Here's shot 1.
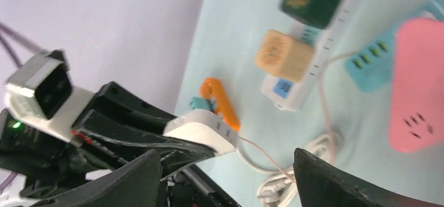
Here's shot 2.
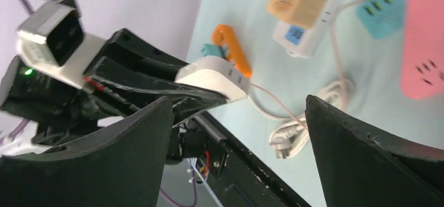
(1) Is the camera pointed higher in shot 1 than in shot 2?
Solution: yes
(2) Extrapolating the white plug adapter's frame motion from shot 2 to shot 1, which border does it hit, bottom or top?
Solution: bottom
